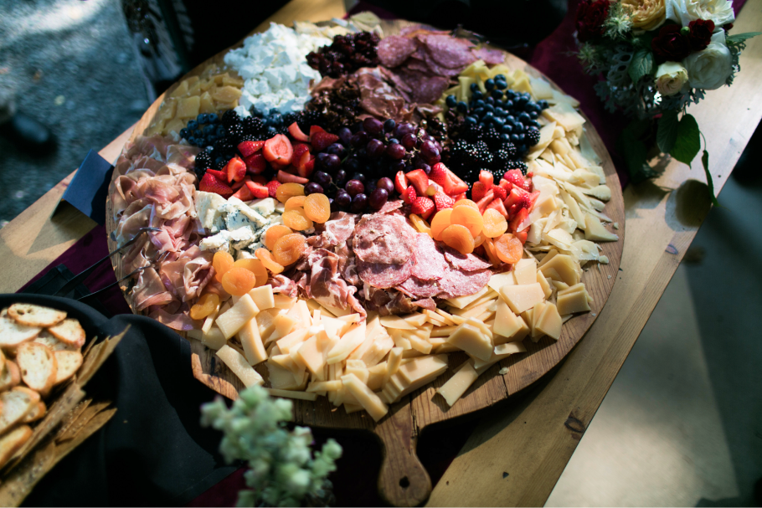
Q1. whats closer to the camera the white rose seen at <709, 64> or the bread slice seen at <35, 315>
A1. the bread slice

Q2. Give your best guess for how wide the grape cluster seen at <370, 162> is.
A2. 12.1 cm

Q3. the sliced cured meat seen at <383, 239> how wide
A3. 7.8 cm

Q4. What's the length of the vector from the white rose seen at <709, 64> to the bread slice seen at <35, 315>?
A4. 93.3 cm

